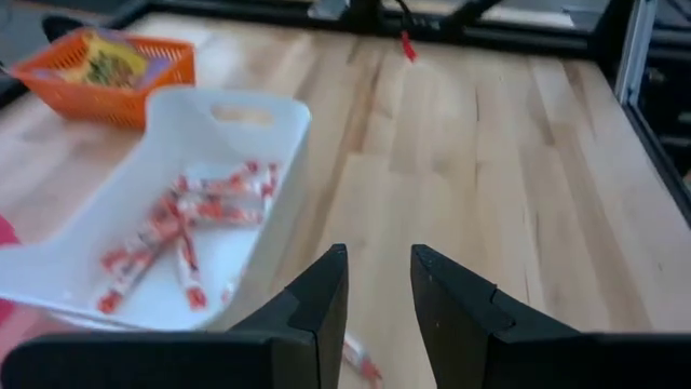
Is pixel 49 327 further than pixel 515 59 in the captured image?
No

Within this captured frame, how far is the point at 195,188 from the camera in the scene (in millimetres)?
296

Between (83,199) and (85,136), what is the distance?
0.098 m

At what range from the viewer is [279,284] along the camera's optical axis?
26.4cm

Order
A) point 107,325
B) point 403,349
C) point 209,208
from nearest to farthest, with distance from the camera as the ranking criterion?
point 107,325 → point 403,349 → point 209,208

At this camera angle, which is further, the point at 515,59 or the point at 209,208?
the point at 515,59

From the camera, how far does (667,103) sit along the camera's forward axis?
1.715 feet

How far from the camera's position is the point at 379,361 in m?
0.228

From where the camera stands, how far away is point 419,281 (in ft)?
0.312

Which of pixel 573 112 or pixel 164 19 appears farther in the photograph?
pixel 164 19

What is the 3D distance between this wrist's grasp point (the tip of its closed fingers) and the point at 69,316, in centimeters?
16.4

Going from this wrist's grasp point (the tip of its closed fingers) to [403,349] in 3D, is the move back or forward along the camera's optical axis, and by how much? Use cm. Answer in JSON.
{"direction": "forward", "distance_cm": 12.4}

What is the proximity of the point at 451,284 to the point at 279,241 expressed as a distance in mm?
192

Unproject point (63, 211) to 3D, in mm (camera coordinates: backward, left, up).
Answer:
(-304, 251, -12)

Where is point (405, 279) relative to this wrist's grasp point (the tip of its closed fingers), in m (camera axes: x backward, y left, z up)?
(-0.159, -0.034, -0.044)

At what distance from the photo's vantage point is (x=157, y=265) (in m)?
0.264

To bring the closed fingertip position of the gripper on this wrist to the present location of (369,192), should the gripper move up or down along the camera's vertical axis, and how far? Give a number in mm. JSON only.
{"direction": "up", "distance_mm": 23}

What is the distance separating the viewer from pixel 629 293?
264 mm

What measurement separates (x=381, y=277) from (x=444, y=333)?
19.4 centimetres

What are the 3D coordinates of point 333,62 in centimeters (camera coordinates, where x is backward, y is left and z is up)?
(-49.4, 2.2, 19.2)

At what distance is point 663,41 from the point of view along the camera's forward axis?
51.2 cm

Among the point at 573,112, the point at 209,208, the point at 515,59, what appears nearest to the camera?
the point at 209,208

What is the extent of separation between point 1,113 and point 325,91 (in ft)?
1.215

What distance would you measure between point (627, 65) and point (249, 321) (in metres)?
0.572

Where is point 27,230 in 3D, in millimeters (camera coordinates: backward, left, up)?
(-290, 269, -28)

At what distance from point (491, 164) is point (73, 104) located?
44.3cm

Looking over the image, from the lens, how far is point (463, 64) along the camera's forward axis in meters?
0.499
